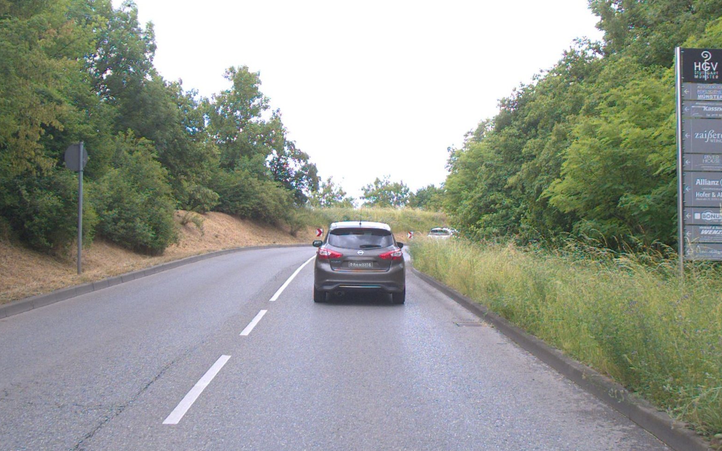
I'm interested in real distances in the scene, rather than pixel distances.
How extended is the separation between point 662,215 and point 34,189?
14561mm

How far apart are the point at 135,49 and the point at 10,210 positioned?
13.8 m

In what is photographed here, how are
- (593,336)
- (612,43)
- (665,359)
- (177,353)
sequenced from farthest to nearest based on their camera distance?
(612,43) → (177,353) → (593,336) → (665,359)

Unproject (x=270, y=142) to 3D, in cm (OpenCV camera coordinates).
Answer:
(-663, -578, 5516)

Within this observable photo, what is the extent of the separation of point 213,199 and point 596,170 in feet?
117

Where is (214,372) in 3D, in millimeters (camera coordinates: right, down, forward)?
(-1486, 1422, 7620)

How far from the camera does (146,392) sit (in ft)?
21.8

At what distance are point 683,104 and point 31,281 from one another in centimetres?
1310

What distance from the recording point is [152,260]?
2339 cm

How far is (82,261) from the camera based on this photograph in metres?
19.9

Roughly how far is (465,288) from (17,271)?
9.52 m

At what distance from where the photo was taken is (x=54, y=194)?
18621 mm

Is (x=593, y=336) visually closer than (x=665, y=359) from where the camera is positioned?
No

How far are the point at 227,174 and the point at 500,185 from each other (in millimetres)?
30710

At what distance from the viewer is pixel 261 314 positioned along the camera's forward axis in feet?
40.8

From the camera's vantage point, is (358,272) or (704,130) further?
(358,272)

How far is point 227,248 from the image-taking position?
3315 cm

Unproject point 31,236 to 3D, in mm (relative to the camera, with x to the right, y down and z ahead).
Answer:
(-8091, 252, 18353)

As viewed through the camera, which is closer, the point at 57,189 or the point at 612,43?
the point at 57,189

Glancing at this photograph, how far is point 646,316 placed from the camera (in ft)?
20.6

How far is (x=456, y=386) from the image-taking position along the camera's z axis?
720 cm

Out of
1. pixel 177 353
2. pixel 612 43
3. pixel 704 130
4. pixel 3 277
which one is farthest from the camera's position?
pixel 612 43

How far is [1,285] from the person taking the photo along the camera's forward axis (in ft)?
47.4
